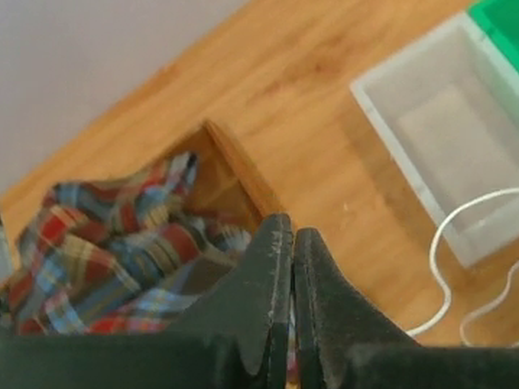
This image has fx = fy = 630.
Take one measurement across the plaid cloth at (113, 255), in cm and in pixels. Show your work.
True size ~ 20.3 cm
Endpoints: (10, 281), (234, 226)
Size in pixels = sqrt((234 - 10)**2 + (281 - 226)**2) = 231 px
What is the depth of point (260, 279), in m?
0.103
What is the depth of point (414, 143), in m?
0.595
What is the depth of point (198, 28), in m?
0.764
